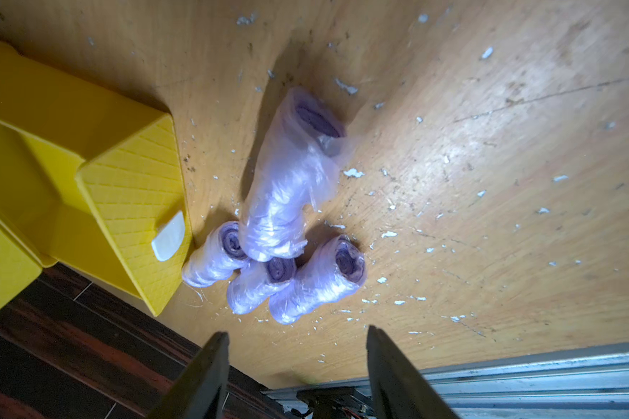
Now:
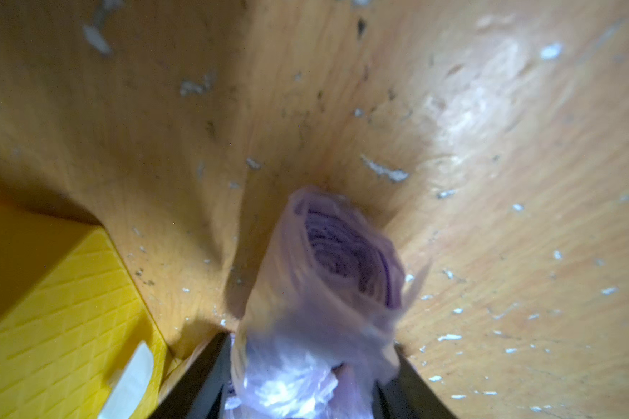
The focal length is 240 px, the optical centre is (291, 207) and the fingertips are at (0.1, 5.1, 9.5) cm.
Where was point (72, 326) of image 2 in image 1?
[148, 173]
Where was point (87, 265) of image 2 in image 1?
[161, 137]
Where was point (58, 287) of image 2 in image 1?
[146, 141]
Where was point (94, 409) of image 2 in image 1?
[148, 240]
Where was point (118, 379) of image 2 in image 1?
[162, 228]
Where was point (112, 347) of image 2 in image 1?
[163, 206]
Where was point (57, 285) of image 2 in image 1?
[146, 140]
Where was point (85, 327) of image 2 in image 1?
[153, 179]
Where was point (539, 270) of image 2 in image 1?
[438, 172]
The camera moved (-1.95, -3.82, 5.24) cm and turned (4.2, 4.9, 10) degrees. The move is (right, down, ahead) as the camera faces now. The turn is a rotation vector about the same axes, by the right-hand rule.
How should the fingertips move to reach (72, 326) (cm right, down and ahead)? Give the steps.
Same point in image 1: (148, 173)
Lens distortion: small, but non-square pixels can throw off triangulation
Depth by eye ≈ 10.2 cm
Right of the camera ≈ -9.3 cm
Down from the camera ≈ 4.7 cm
Offset = (right, down, depth) − fingertips = (-9.3, 4.7, 10.2) − (0.1, 5.1, 9.5) = (-9.4, -0.4, 0.7) cm
If I closed now, would that point be between the fingertips? no
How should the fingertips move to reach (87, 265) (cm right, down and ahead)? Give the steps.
Same point in image 1: (161, 137)
Lens distortion: small, but non-square pixels can throw off triangulation
Depth by eye ≈ 10.3 cm
Right of the camera ≈ -8.8 cm
Down from the camera ≈ 2.3 cm
Offset = (right, down, depth) − fingertips = (-8.8, 2.3, 10.3) − (0.1, 5.1, 9.5) = (-8.9, -2.8, 0.8) cm
If I closed now, would that point be between the fingertips? no
